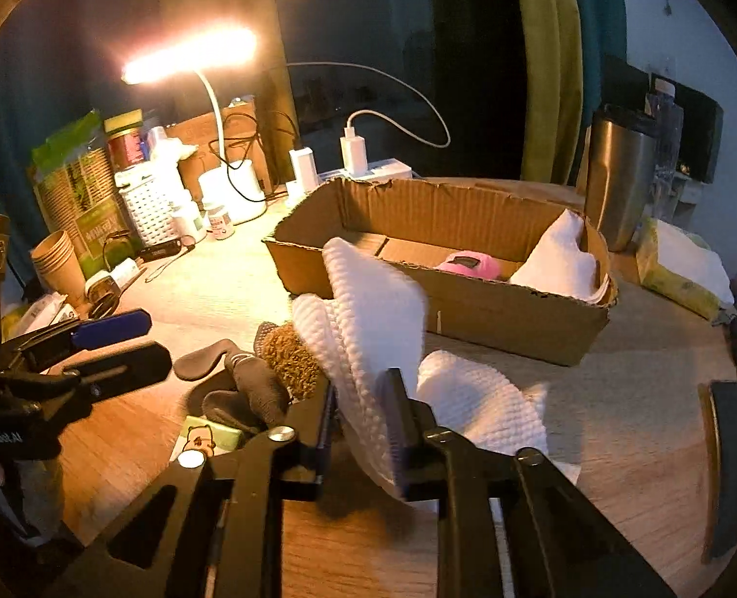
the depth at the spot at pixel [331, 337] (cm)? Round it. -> 13 cm.
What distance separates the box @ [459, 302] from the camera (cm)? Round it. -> 18 cm.
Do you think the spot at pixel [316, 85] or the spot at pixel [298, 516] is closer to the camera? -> The spot at pixel [298, 516].
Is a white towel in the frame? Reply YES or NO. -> YES.
